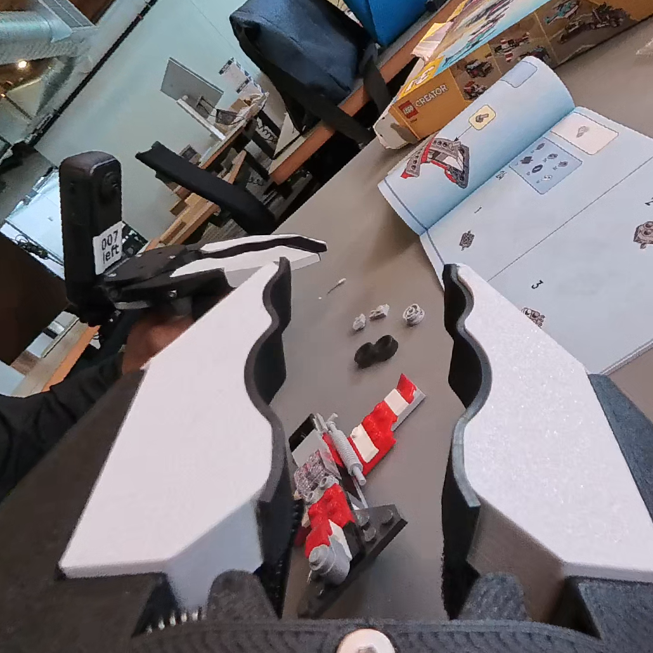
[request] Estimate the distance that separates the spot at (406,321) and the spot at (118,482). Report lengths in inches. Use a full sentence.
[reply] The estimated distance from the spot at (118,482) to the spot at (406,321) is 9.0 inches.
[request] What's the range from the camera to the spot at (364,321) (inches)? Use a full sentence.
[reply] The spot at (364,321) appears at a camera distance of 13.0 inches.
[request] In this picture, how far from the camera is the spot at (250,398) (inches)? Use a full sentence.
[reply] The picture puts the spot at (250,398) at a depth of 3.5 inches.
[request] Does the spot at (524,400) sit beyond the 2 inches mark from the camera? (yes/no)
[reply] yes
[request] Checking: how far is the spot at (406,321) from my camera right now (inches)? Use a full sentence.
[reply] Judging by eye, the spot at (406,321) is 11.4 inches from the camera.
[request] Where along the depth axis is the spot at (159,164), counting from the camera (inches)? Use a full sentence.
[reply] The depth of the spot at (159,164) is 61.2 inches.
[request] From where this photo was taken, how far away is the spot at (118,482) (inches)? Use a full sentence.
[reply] The spot at (118,482) sits 3.0 inches from the camera.
